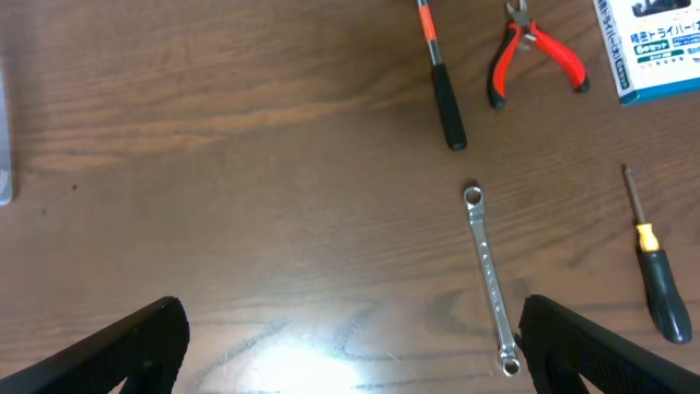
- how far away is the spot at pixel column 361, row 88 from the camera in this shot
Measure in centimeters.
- 34.2 cm.
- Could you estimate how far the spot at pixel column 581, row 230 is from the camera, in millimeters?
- Approximately 317 mm.
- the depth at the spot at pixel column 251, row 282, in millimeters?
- Roughly 330 mm.
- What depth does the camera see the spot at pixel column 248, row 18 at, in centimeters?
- Around 35.7 cm.
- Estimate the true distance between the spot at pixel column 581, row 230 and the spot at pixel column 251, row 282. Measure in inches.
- About 12.0 in.
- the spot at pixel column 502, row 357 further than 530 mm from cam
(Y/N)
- N
